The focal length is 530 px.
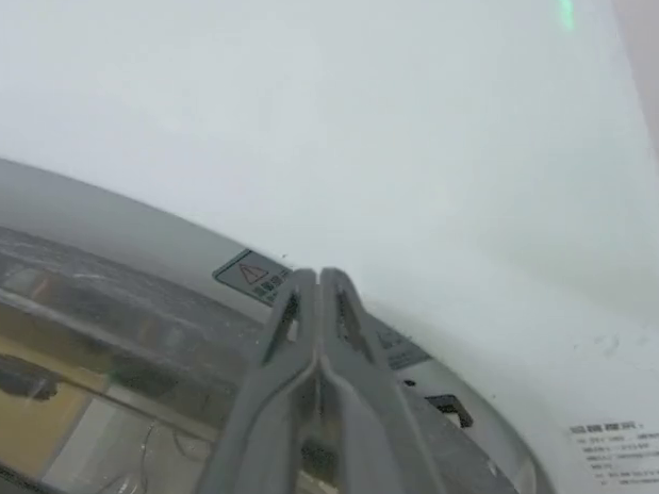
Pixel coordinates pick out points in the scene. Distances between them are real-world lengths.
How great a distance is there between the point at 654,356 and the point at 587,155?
69 mm

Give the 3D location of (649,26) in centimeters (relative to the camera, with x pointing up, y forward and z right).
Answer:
(22.4, 53.6, 32.3)

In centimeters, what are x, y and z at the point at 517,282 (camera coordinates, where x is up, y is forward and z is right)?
(-0.9, 13.4, 4.7)

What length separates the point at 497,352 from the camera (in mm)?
153

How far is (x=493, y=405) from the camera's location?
0.549 ft

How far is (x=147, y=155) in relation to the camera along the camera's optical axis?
0.124 metres

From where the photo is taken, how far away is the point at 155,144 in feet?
0.401

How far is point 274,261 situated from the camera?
0.138m

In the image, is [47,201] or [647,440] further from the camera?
[647,440]

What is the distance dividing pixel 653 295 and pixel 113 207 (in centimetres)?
13.7

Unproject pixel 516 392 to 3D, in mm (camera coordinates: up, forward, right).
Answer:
(-45, 163, 58)

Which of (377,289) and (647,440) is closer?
(377,289)

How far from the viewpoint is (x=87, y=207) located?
133mm

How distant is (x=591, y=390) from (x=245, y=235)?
0.369 ft

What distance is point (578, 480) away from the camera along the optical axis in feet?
0.632

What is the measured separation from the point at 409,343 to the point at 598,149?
0.234 ft

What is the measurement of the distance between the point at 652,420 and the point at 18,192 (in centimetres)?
19.6

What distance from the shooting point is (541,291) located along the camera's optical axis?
13.5 centimetres

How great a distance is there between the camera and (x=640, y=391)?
15.5 centimetres

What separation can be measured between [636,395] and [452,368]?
54 millimetres
